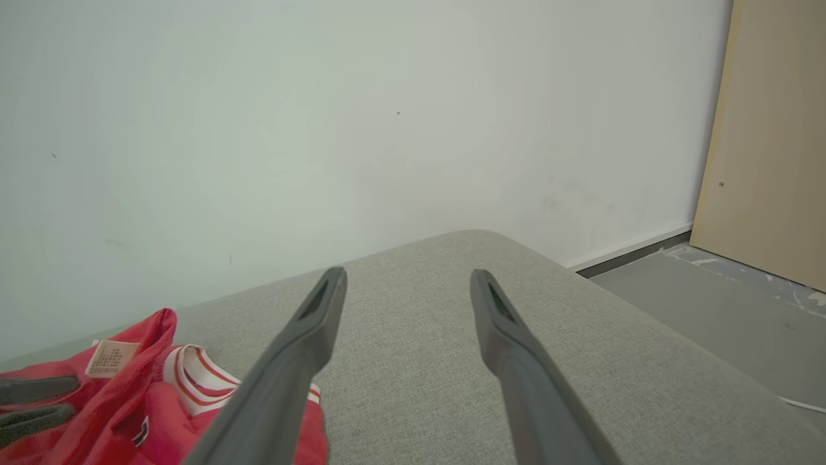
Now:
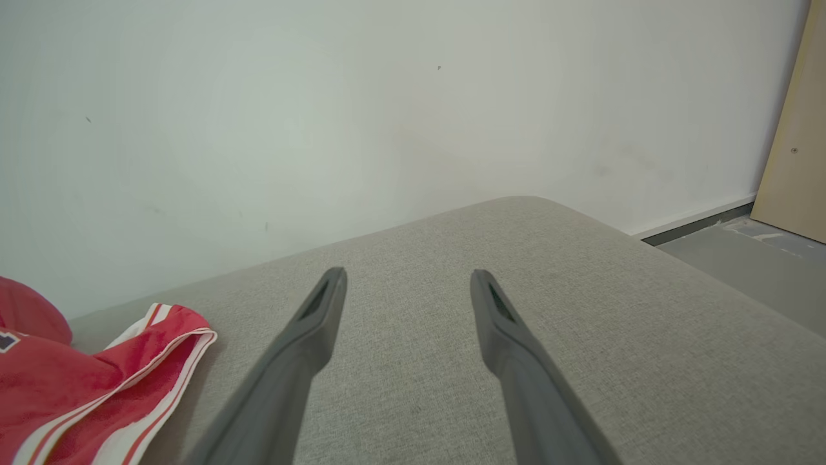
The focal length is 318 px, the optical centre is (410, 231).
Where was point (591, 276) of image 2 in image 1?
[522, 305]
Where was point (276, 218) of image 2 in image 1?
[240, 251]
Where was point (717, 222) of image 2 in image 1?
[660, 249]
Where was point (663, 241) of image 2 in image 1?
[610, 267]
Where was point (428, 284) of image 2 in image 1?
[378, 316]
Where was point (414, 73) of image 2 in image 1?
[375, 117]
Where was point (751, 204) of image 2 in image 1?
[689, 232]
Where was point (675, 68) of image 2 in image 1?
[610, 114]
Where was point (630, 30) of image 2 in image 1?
[569, 81]
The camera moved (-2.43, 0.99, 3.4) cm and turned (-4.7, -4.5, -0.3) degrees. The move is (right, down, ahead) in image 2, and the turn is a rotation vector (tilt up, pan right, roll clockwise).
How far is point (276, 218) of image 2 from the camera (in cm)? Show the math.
In image 1: (240, 251)
Lens distortion: small
Without the rotation = (240, 251) rotated by (4.7, 4.5, 0.3) degrees = (271, 224)
Disparity in y = 224 − 218 = 6 px, too small to triangulate
Estimated depth ≈ 58.3 cm
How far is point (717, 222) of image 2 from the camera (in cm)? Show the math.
In image 1: (660, 249)
Lens distortion: too large to triangulate
Estimated depth ≈ 87.6 cm
